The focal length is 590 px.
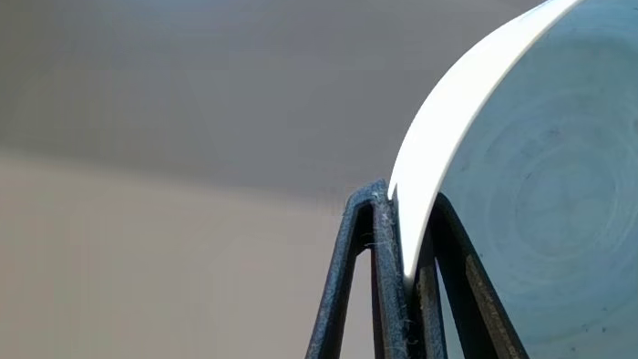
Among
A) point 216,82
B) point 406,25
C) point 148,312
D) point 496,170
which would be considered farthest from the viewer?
point 406,25

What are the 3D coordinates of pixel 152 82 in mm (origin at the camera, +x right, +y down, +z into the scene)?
(-73, -42, 269)

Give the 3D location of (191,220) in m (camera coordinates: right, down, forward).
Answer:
(-0.050, 0.016, 0.234)

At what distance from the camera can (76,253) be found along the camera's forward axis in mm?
208

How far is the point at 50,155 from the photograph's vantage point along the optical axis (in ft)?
0.747

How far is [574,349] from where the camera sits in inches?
7.39

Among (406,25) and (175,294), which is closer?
(175,294)

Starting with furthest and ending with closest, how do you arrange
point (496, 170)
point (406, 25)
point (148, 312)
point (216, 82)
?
point (406, 25) → point (216, 82) → point (148, 312) → point (496, 170)

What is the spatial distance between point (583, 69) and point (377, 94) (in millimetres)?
174

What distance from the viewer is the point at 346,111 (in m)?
0.310

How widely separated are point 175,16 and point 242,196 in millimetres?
105

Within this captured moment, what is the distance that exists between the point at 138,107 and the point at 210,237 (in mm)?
67

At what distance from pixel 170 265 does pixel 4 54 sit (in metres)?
0.111

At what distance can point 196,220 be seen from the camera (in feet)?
0.772

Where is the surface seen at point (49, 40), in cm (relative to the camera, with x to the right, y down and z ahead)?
(-11.3, -5.7, 26.1)

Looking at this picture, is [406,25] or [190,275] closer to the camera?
[190,275]

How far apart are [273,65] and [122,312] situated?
0.154 metres

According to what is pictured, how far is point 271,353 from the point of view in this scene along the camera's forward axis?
213 millimetres

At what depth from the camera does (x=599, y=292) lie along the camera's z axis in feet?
0.622

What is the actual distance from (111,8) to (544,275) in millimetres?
223

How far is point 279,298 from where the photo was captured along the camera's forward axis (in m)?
0.229

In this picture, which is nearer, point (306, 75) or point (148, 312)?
point (148, 312)

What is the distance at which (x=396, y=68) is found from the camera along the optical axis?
0.349 m
